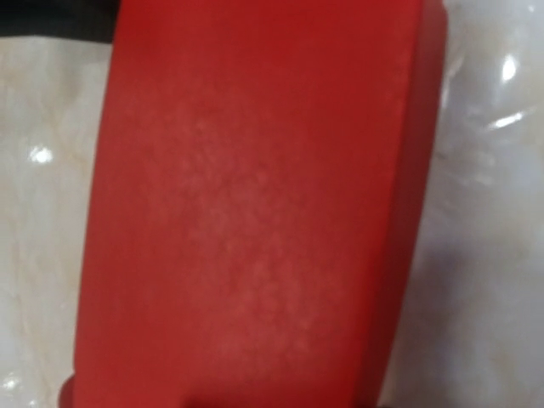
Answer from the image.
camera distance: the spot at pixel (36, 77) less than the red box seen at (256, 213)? Nope.
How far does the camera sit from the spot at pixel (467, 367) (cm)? 9.0 centimetres.
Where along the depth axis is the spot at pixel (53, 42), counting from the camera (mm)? 165 millimetres.
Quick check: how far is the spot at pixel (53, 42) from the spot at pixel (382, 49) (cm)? 15.1 centimetres.
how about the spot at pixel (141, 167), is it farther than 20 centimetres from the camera Nope.
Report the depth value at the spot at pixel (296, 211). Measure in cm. 7.8 centimetres.
